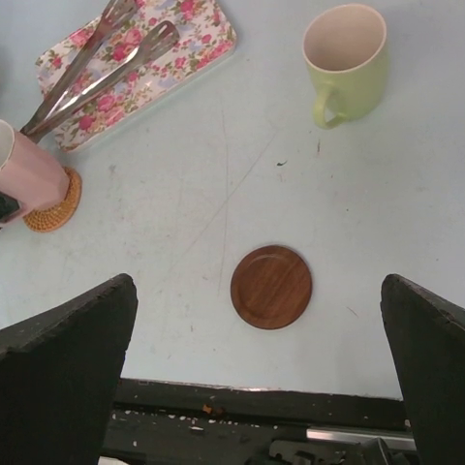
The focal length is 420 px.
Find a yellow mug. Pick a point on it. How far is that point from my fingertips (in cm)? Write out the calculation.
Where the fingertips would meet: pixel (256, 283), depth ≈ 14.9 cm
Yellow mug: pixel (344, 38), depth ≈ 42.9 cm
Forward = object depth − fingertip depth = 42.9 − 14.9 = 28.0 cm
Right of the fingertips ≈ 8.9 cm
Down from the fingertips ≈ -22.0 cm
Straight-line distance = √(forward² + right² + down²) = √(28.0² + 8.9² + (-22.0)²) = 36.7 cm
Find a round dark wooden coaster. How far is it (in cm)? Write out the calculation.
Location: (273, 276)
Edges: (271, 246), (271, 328)
Apparent size = 328 − 246 = 82 px
Physical size ≈ 8.8 cm
Distance from the camera = focal length × physical size / apparent size = 420 × 8.8 / 82 = 45.1 cm
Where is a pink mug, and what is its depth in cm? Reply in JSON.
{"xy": [30, 169], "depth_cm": 49.5}
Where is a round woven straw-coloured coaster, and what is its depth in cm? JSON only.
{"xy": [45, 220], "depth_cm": 57.3}
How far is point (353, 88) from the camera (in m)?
0.410
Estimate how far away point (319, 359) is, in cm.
41.5
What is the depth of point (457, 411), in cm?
9.1
